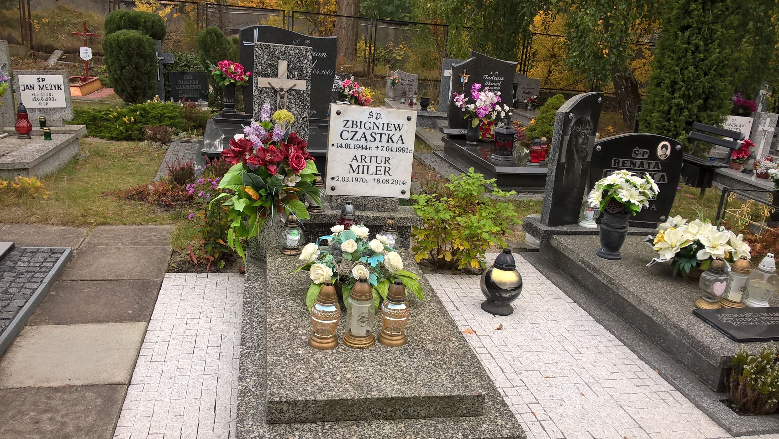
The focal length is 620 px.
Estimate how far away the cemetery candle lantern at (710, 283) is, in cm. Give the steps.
Edge pixels: (717, 258), (708, 308)
True span ≈ 24.8 cm
Span in the image = √((717 - 708)² + (308 - 258)²) = 51 px
Depth = focal length × true span / span in the image = 620 × 24.8 / 51 = 301.5 cm
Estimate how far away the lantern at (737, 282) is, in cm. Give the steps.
Edge pixels: (740, 257), (731, 307)
True span ≈ 25.2 cm
Span in the image = √((740 - 731)² + (307 - 257)²) = 51 px
Depth = focal length × true span / span in the image = 620 × 25.2 / 51 = 306.4 cm
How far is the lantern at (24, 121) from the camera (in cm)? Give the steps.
Edge pixels: (22, 103), (22, 139)
True span ≈ 32.5 cm
Span in the image = 139 - 103 = 36 px
Depth = focal length × true span / span in the image = 620 × 32.5 / 36 = 559.7 cm
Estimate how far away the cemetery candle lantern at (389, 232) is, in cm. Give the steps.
Edge pixels: (387, 219), (397, 249)
True span ≈ 16.9 cm
Span in the image = √((397 - 387)² + (249 - 219)²) = 32 px
Depth = focal length × true span / span in the image = 620 × 16.9 / 32 = 327.4 cm
